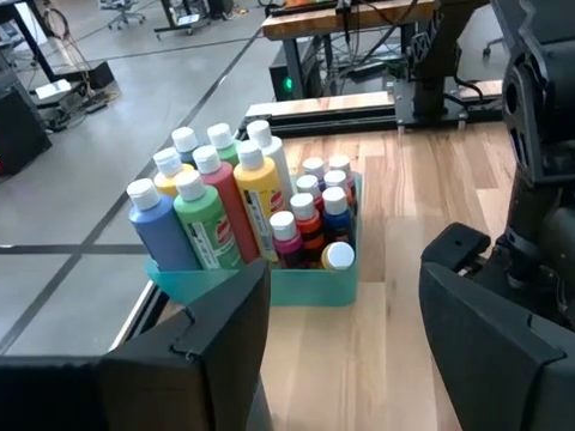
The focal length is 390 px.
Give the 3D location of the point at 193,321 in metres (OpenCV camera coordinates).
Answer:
(-0.017, 0.019, 0.072)

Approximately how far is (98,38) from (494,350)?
21.272ft

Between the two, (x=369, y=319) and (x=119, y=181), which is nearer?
(x=369, y=319)

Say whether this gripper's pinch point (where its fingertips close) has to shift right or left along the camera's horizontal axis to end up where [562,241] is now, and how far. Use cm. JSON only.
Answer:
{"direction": "right", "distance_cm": 13.3}

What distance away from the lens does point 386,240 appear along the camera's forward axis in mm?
510

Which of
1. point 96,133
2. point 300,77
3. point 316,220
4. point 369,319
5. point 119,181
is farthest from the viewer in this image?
point 96,133

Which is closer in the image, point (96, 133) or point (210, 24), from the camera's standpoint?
point (96, 133)

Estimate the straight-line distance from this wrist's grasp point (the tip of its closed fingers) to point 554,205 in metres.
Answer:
0.187

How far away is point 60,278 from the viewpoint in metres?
1.915

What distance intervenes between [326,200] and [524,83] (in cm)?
25.4

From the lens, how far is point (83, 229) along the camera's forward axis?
2.209 metres

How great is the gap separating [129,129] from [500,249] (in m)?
3.314

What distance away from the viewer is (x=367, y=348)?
0.394 m

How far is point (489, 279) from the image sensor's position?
276 millimetres

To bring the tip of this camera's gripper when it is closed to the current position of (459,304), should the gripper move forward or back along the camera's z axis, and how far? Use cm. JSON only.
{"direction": "back", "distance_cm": 2.8}

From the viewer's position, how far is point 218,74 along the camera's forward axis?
12.442ft

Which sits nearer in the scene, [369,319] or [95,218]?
[369,319]

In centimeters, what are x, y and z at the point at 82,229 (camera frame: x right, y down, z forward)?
(-113.1, 7.7, 221.0)

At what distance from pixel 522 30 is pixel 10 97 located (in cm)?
345.9

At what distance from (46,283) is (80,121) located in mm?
2115

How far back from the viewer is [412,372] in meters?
0.363

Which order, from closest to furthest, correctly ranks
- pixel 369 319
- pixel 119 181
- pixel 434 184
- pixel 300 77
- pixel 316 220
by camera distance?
pixel 369 319 < pixel 316 220 < pixel 434 184 < pixel 300 77 < pixel 119 181

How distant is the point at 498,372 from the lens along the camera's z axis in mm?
67

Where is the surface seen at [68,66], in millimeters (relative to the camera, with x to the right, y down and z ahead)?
(-2150, -1472, 3956)

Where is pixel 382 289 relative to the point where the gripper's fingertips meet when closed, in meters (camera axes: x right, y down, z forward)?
(0.095, 0.067, 0.341)

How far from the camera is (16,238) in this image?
2.269 m

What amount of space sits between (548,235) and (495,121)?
21.61 inches
